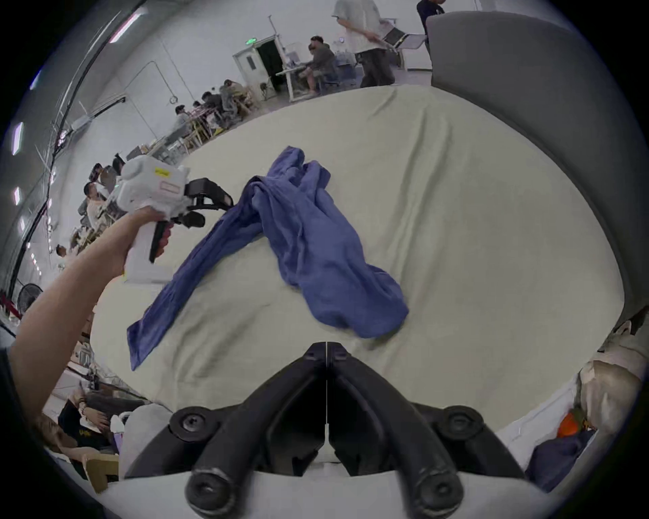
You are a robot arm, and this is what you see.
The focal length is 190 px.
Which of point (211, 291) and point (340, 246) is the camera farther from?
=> Point (211, 291).
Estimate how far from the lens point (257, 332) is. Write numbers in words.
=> Twenty-four centimetres.
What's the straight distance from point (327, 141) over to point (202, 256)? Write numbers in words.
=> Forty-three centimetres.
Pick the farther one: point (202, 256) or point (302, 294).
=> Point (202, 256).
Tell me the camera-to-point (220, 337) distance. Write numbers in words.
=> Twenty-five centimetres.
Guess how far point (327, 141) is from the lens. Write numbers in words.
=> Forty-seven centimetres.
